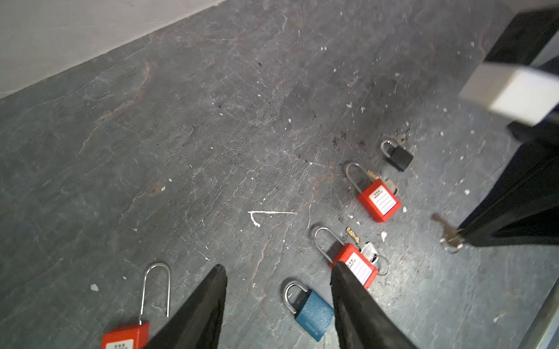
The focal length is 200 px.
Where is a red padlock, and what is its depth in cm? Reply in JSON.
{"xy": [381, 204], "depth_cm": 27.4}
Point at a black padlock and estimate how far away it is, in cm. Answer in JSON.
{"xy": [400, 158], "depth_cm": 31.0}
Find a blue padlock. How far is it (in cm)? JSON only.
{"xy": [315, 315], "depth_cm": 23.1}
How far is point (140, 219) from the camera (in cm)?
26.6
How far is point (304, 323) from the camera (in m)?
0.229
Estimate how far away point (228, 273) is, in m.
0.252
